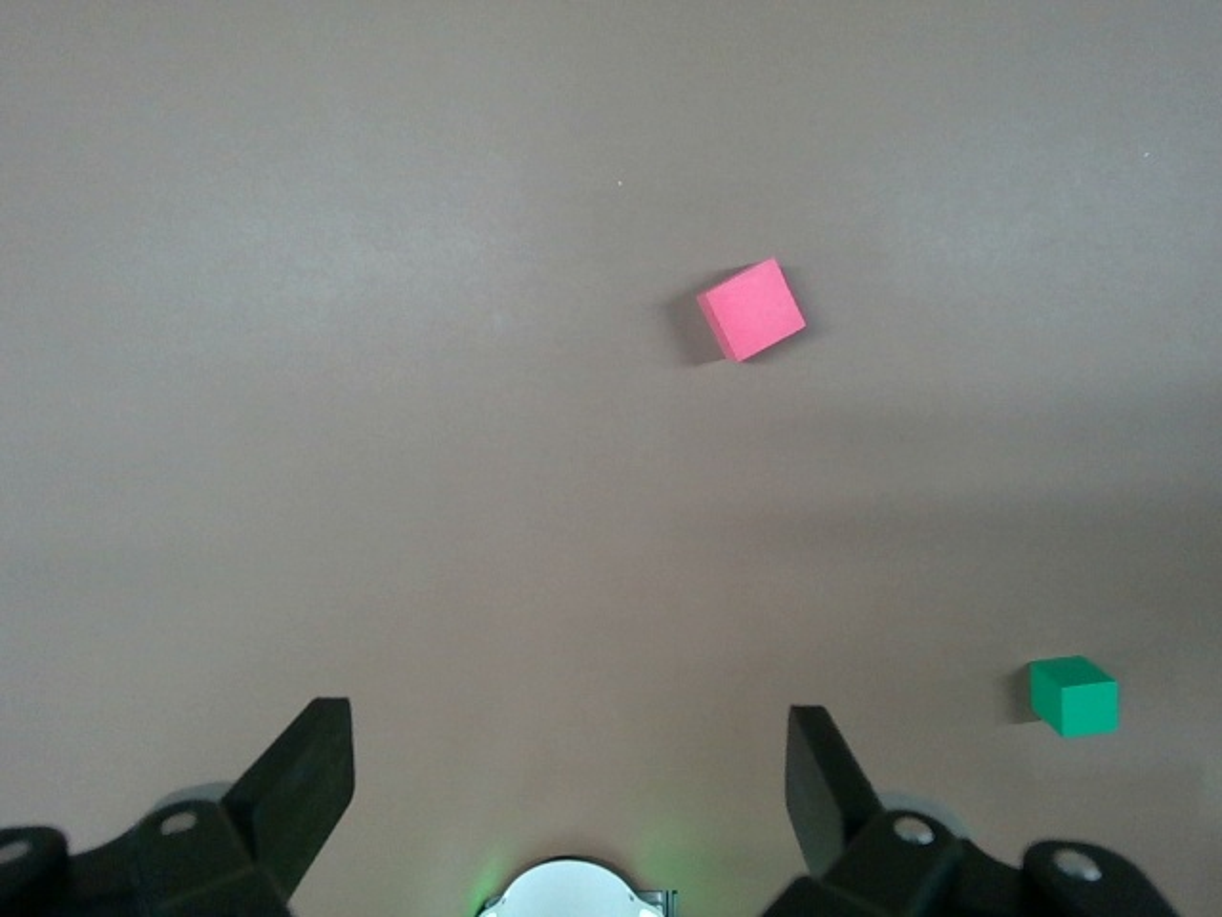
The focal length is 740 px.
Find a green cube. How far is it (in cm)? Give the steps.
Pixel: (1075, 696)
Opposite edges: (1074, 658), (1074, 736)
Span in pixels = 736 − 658 = 78 px
Actual span ≈ 7.0 cm
Distance = focal length × actual span ÷ span in pixels = 740 × 7.0 ÷ 78 = 66.4 cm
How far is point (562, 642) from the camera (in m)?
0.684
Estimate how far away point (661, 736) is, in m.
0.703
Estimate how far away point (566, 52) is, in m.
0.584
